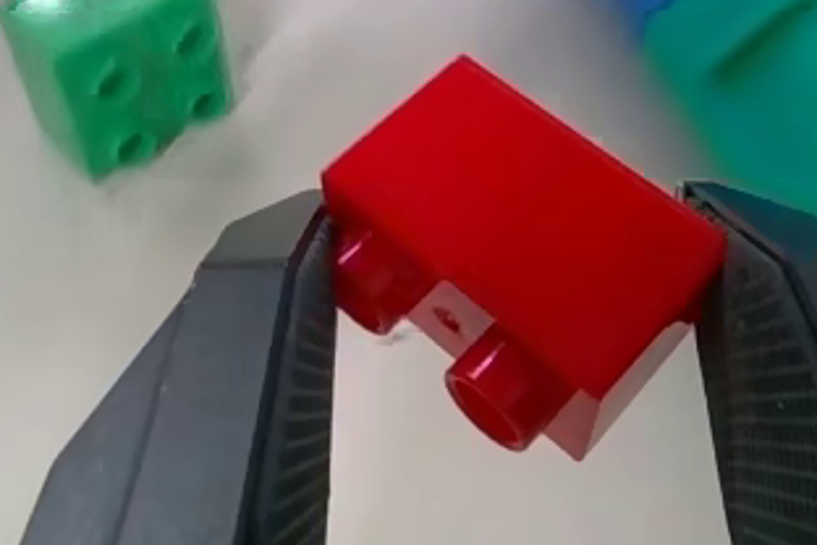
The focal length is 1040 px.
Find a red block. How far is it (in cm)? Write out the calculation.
Position in the image: (519, 252)
Opposite edges: (434, 339), (594, 142)
Span in the image = √((594 − 434)² + (339 − 142)²) = 254 px
Real span ≈ 2.4 cm
Distance from the camera = focal length × real span ÷ span in the image = 1040 × 2.4 ÷ 254 = 9.8 cm
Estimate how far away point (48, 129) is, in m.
0.191
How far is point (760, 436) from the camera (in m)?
0.078
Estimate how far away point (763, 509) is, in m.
0.077
